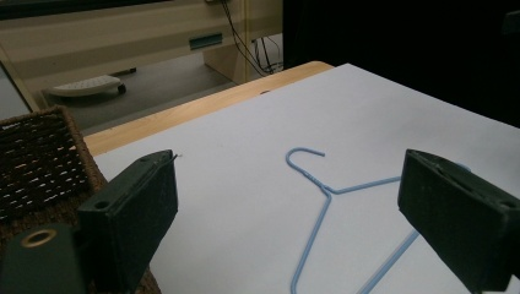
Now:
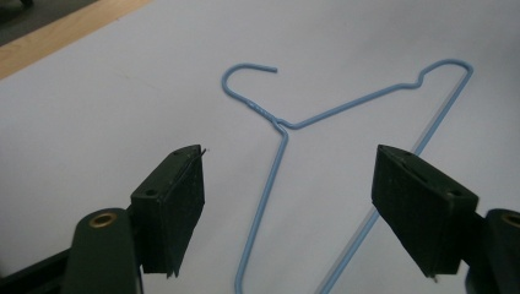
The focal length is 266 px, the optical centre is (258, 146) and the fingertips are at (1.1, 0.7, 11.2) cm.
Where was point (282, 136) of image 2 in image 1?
[327, 197]
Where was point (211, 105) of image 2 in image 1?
[278, 171]
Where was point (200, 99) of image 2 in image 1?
[270, 166]
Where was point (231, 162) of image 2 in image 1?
[290, 209]
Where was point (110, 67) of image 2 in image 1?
[211, 139]
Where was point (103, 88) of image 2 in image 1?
[206, 151]
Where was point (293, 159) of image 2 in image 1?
[335, 213]
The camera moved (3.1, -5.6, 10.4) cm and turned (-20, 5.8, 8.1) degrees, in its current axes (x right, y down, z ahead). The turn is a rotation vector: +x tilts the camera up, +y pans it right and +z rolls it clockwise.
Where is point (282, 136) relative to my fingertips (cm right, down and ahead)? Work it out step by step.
Same point in image 1: (327, 197)
Lens distortion: small
Corrected for the turn = (327, 197) rotated by (20, -5.8, -8.1) degrees = (299, 95)
Shift in y = 95 - 136 = -41 px
Pixels from centre = 95 - 146 = -51 px
Depth = (focal length * move down - pixels from centre * move ahead) / shift = (266 * (-5.6) - (-51) * 10.4) / (-41) = (-1489.6 - (-530.4)) / (-41) = -959.2 / (-41) = 23.4 cm
Right of the camera = (x - centre x) * depth / focal length = (282 - 258) * 23.4 / 266 = 2.1 cm
Down from the camera = (y - centre y) * depth / focal length = (136 - 146) * 23.4 / 266 = -0.9 cm
Offset = (right, down, depth) - fingertips = (2.1, -0.9, 23.4) - (1.1, 0.7, 11.2) = (1.0, -1.6, 12.2) cm
Would closing now pinch that exact spot? no
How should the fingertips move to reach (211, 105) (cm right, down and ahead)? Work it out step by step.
Same point in image 1: (278, 171)
Lens distortion: small
Corrected for the turn = (278, 171) rotated by (20, -5.8, -8.1) degrees = (248, 76)
Shift in x = 248 - 211 = 37 px
Pixels from centre = 248 - 258 = -10 px
Depth = (focal length * move right - pixels from centre * move ahead) / shift = (266 * 3.1 - (-10) * 10.4) / 37 = (824.6 - (-104)) / 37 = 928.6 / 37 = 25.1 cm
Right of the camera = (x - centre x) * depth / focal length = (211 - 258) * 25.1 / 266 = -4.4 cm
Down from the camera = (y - centre y) * depth / focal length = (105 - 146) * 25.1 / 266 = -3.9 cm
Offset = (right, down, depth) - fingertips = (-4.4, -3.9, 25.1) - (1.1, 0.7, 11.2) = (-5.5, -4.6, 13.9) cm
Would closing now pinch that exact spot? no
